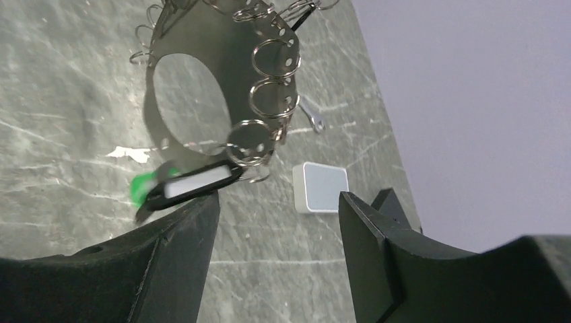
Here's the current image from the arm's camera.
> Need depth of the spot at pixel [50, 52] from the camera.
245 mm.
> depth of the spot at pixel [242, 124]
144 mm.
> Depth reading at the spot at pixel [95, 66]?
266 mm.
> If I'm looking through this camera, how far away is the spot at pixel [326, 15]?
603 mm.
